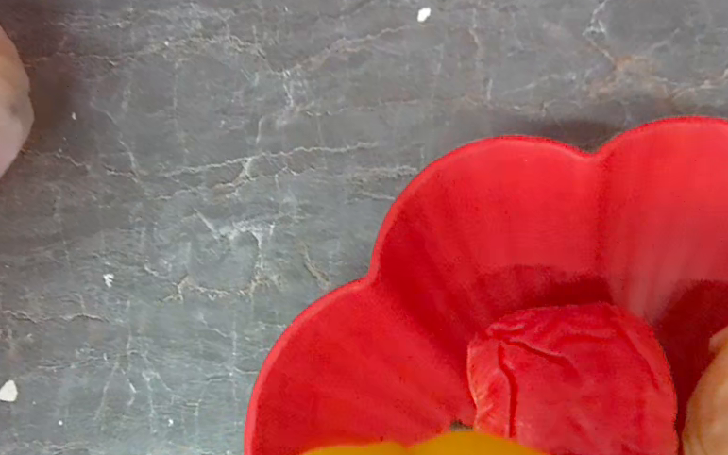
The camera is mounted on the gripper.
Question: farther from camera: the spot at pixel x=295, y=34 or the spot at pixel x=456, y=319?
Answer: the spot at pixel x=295, y=34

Question: What depth would a depth sensor at the camera report for the spot at pixel x=164, y=191? No need to be exact. Say it as you would aloud.
Answer: twenty-nine centimetres

Question: From the spot at pixel x=456, y=319, how far is the spot at pixel x=164, y=191? No need to be exact. Say it as you would aloud.
Answer: fourteen centimetres

Question: Compare the depth of the spot at pixel x=412, y=393 and the spot at pixel x=42, y=68. Which is farther?
Answer: the spot at pixel x=42, y=68

Question: What depth would a depth sensor at the camera report for the spot at pixel x=464, y=14? No need to be exact. Say it as you would aloud.
Answer: thirty centimetres

Question: Taking depth into account, what's the distance between the spot at pixel x=42, y=68 and the spot at pixel x=464, y=14? No need to be exact. Say it as you would aloud.
Answer: twenty centimetres

